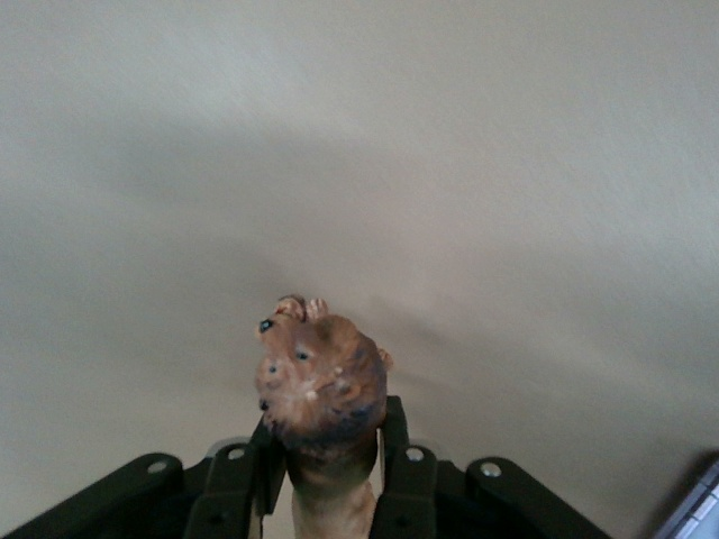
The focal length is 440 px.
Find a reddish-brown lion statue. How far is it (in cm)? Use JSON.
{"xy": [319, 386], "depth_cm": 10.4}
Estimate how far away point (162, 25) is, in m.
0.196
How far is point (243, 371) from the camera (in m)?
0.225
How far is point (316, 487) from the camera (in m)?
0.121
